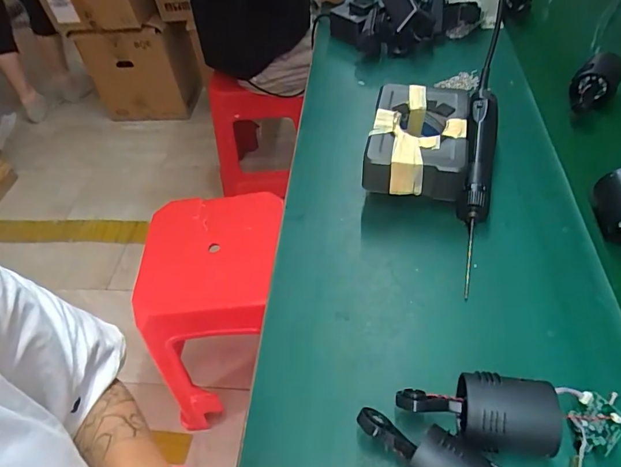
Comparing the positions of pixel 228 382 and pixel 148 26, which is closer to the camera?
pixel 228 382

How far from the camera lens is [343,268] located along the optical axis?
1.642ft

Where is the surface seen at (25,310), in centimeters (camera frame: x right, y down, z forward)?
(-17.4, 4.7, 26.9)

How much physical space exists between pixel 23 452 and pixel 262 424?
0.275 m

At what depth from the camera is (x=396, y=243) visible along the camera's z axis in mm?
505

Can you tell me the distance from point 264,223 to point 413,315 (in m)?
0.511

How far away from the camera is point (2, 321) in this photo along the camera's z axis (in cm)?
25.2

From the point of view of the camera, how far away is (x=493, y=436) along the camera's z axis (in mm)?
325

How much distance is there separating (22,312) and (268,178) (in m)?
1.229

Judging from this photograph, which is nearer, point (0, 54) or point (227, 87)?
point (227, 87)

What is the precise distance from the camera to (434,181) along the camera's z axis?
49.7 centimetres

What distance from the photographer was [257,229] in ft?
2.974

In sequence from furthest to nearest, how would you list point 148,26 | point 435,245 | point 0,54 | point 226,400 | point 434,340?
point 0,54 > point 148,26 > point 226,400 > point 435,245 > point 434,340

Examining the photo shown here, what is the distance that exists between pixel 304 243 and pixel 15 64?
2.452m

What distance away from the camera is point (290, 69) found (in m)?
1.217

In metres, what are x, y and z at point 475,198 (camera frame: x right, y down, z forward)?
(0.189, -0.040, 0.503)

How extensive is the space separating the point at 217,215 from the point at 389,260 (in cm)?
54.3

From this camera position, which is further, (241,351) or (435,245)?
(241,351)

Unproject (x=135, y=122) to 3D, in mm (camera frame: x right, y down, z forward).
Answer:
(-896, -568, 2254)

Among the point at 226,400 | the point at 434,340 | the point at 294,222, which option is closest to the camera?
the point at 434,340

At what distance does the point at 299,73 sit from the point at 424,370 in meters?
0.985

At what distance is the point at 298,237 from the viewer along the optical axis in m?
0.535

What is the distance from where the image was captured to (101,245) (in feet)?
5.109
